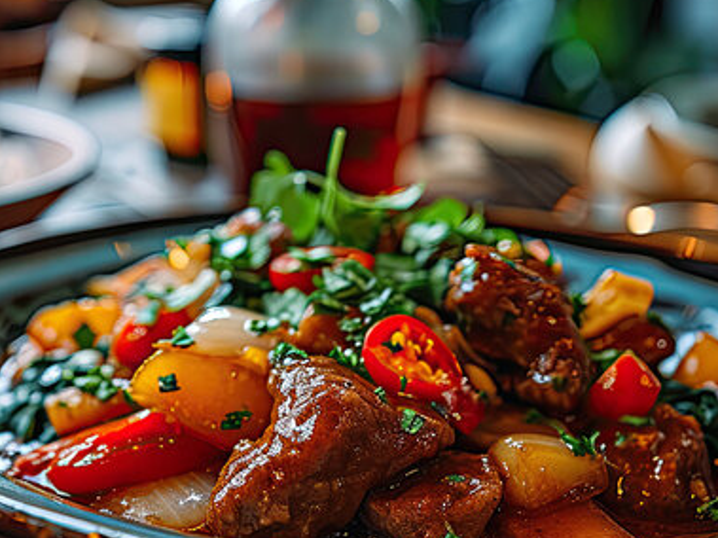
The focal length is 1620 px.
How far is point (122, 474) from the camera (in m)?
0.324
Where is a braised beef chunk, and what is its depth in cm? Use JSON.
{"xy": [317, 457], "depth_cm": 29.8}
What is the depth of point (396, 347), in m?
0.326
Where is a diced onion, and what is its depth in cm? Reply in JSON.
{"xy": [163, 501], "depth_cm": 31.9}
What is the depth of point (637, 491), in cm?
32.4
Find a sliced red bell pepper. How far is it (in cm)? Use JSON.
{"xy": [116, 455], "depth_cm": 32.6}
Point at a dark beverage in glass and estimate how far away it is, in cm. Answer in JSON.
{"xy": [315, 135], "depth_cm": 54.4}
